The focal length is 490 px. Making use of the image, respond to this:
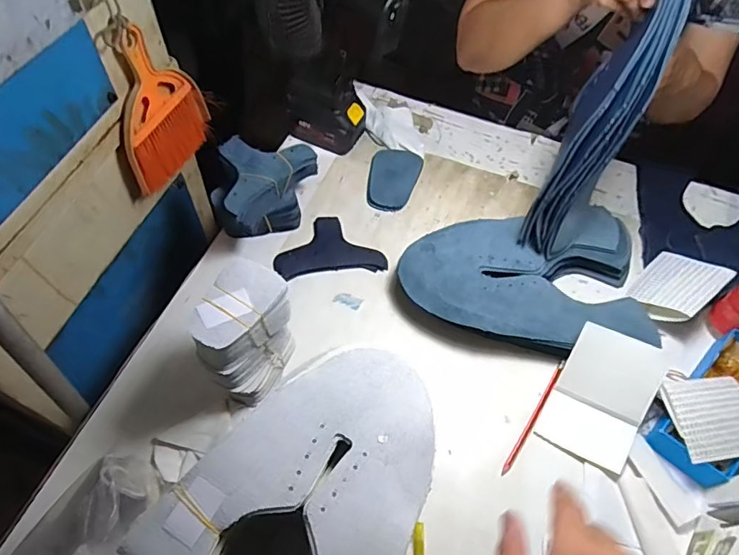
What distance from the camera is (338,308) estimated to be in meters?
0.65

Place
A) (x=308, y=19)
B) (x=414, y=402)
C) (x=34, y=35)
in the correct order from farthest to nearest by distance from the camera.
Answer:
(x=308, y=19) > (x=34, y=35) > (x=414, y=402)

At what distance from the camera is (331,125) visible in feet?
2.50

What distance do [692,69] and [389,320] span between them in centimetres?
48.3

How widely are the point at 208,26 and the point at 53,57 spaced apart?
921mm

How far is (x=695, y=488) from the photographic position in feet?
1.76

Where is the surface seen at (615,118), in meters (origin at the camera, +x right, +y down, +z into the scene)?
(0.251, -0.160, 0.540)

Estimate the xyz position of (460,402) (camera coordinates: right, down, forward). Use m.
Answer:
(0.109, 0.155, 0.592)

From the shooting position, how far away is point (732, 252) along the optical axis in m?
0.70

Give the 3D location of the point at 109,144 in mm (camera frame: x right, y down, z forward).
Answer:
(-329, -165, 625)

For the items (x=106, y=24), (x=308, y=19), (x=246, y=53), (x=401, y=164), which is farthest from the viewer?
(x=246, y=53)

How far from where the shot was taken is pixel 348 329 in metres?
0.64

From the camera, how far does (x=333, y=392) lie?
0.43m

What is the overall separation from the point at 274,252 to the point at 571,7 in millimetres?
462

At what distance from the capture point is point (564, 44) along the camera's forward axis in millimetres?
857

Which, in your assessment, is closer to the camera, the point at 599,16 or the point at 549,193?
the point at 549,193

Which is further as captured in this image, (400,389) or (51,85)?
(51,85)

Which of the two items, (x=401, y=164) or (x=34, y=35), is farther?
(x=401, y=164)

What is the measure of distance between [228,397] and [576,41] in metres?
0.77

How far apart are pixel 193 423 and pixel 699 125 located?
77.86 inches

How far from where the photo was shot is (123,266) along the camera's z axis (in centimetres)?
73.2

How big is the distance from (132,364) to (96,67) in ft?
1.12

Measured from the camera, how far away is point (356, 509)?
37.0cm
